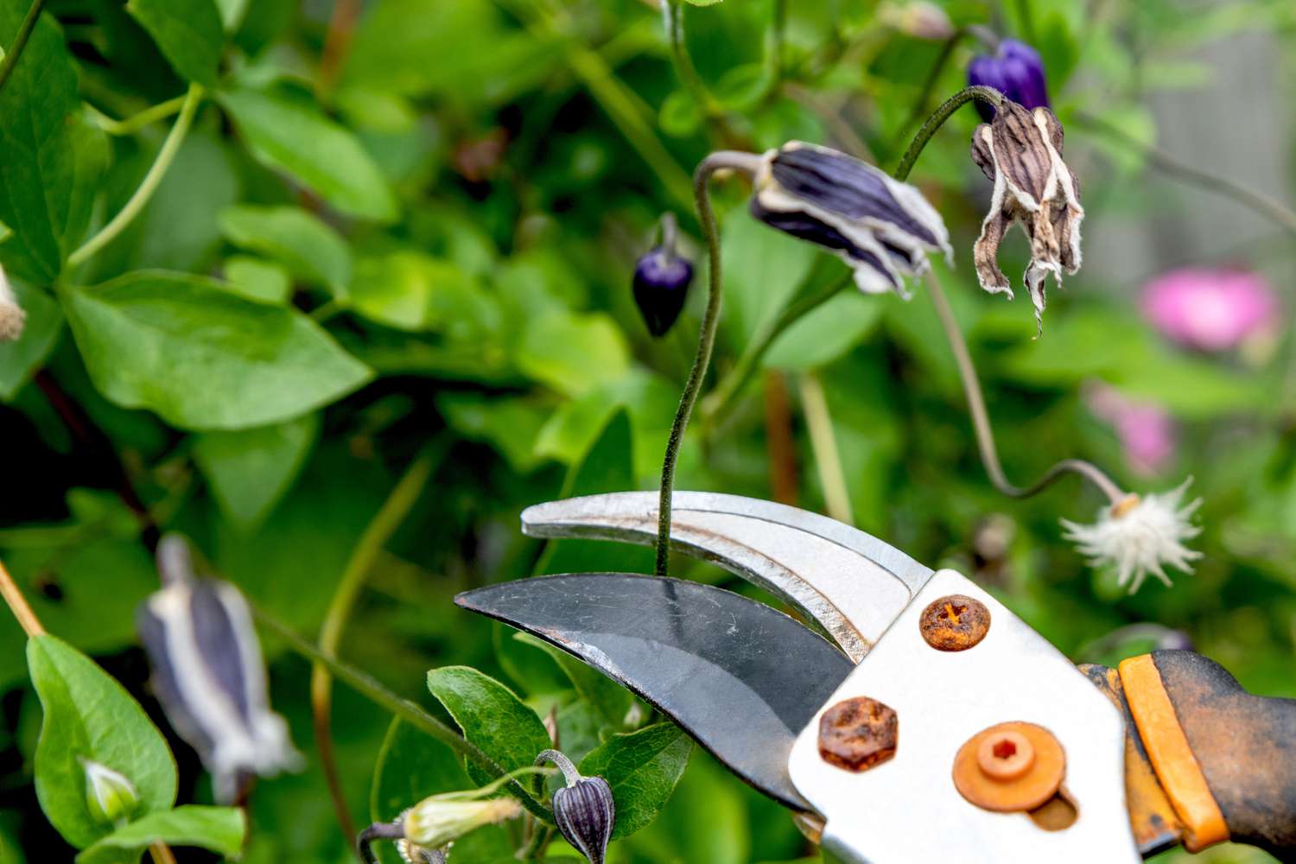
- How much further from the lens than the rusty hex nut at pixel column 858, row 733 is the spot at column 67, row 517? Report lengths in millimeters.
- 137 millimetres
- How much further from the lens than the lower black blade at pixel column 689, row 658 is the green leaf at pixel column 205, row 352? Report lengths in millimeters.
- 64 millimetres
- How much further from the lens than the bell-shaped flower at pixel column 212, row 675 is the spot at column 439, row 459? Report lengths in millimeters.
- 95 millimetres
